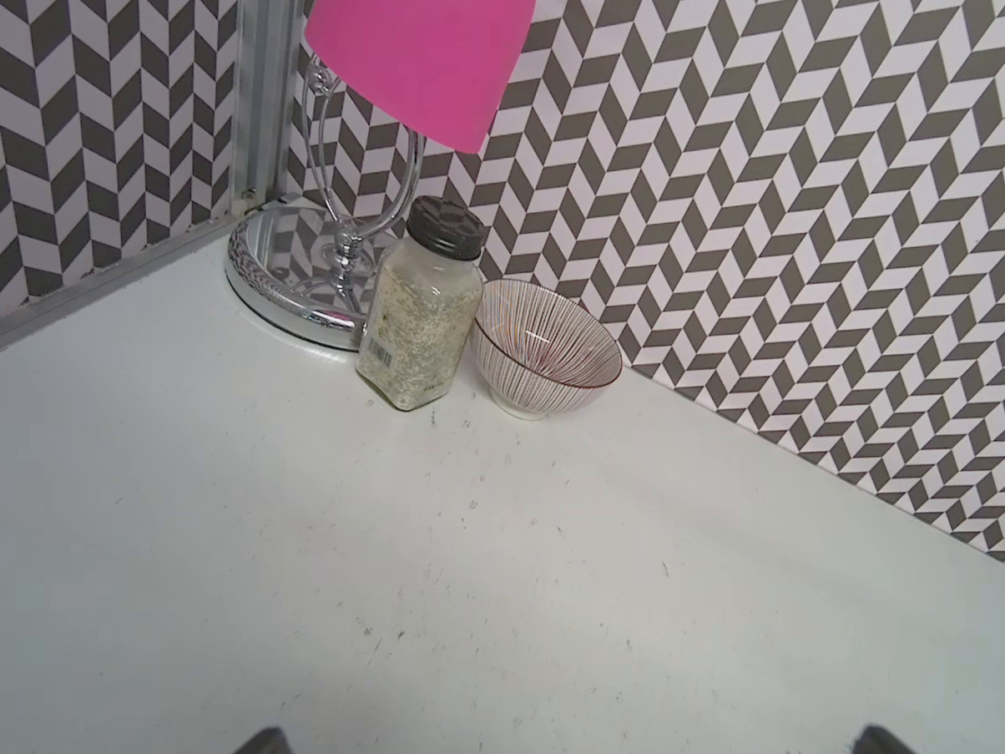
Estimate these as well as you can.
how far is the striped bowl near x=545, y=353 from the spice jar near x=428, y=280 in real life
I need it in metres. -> 0.144 m
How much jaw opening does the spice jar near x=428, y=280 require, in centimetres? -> 5.7 cm
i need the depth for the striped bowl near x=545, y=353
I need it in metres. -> 0.441 m
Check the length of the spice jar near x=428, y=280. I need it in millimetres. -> 121 mm
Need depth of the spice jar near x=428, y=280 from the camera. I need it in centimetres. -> 31.3 cm
